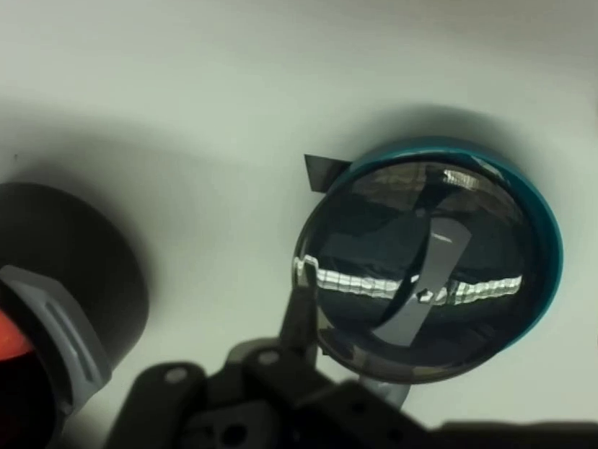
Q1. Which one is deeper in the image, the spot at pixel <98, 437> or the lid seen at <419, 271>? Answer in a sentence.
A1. The spot at pixel <98, 437> is the farther one.

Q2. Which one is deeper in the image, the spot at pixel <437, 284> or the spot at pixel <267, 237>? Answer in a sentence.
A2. The spot at pixel <267, 237> is the farther one.

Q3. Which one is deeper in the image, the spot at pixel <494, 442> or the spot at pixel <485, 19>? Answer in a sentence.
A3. The spot at pixel <485, 19> is the farther one.

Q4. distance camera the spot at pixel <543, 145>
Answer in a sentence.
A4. I'd say 225 mm.

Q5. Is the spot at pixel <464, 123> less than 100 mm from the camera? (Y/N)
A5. N

